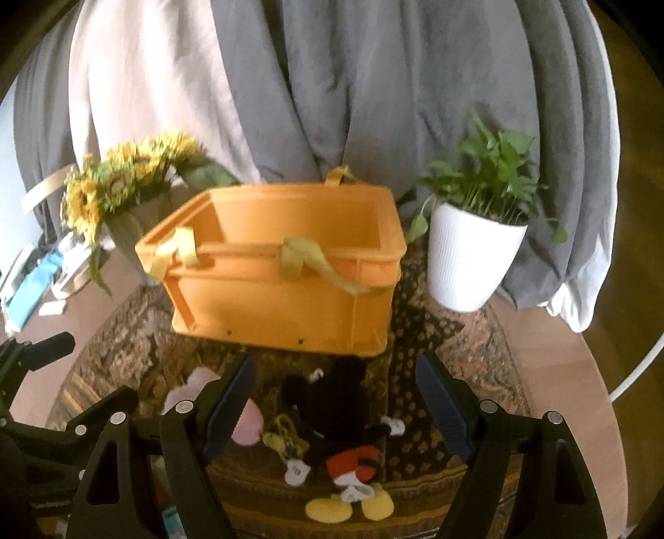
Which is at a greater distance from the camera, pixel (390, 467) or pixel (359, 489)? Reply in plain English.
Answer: It's pixel (390, 467).
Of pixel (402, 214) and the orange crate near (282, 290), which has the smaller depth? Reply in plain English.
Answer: The orange crate near (282, 290).
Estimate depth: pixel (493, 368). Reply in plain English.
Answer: Looks like 26.7 cm.
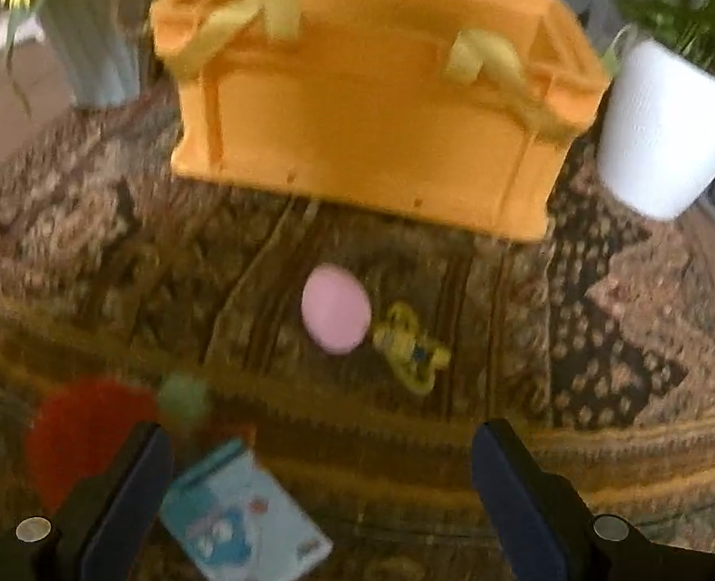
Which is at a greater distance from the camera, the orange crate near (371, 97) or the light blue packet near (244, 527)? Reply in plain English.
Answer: It's the orange crate.
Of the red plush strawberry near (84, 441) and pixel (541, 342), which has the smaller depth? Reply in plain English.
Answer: The red plush strawberry near (84, 441).
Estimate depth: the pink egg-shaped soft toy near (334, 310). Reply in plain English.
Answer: Looks like 27.7 cm.
